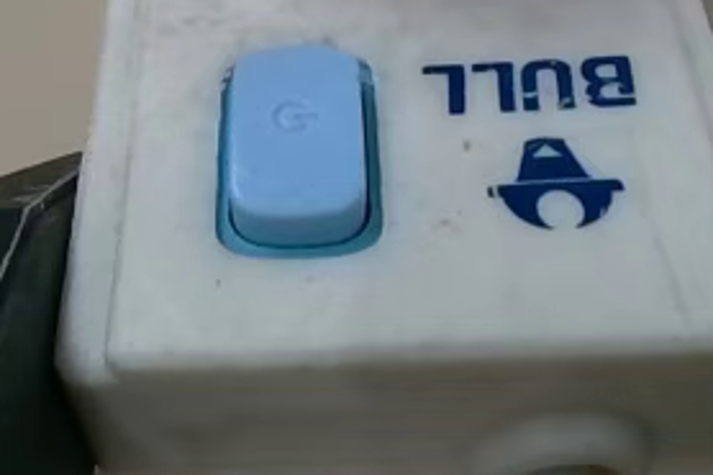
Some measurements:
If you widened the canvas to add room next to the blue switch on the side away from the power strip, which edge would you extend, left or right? left
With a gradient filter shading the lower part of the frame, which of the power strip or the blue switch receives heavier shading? the power strip
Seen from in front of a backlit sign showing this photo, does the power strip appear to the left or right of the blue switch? right
